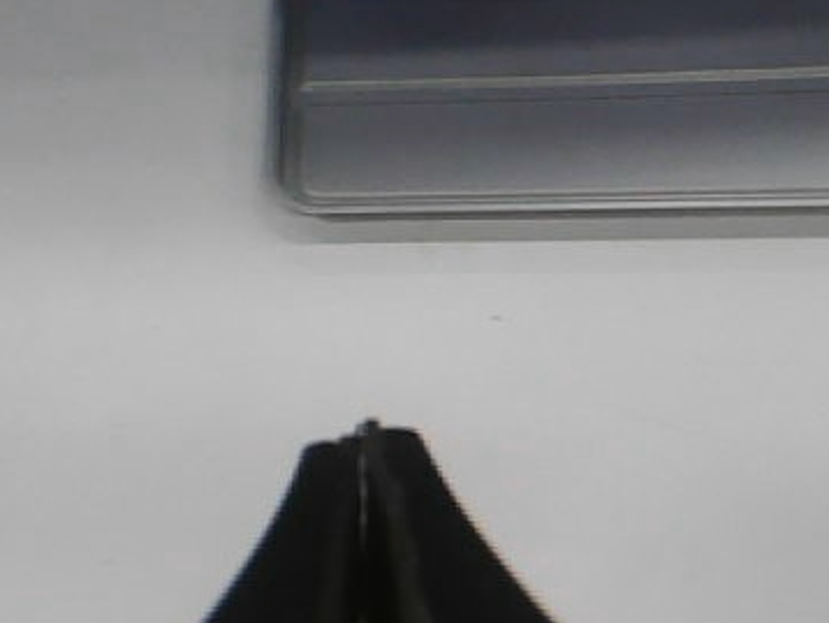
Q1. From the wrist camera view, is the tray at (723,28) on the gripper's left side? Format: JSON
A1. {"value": false}

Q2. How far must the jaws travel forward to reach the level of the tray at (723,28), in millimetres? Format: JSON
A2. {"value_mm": 264}

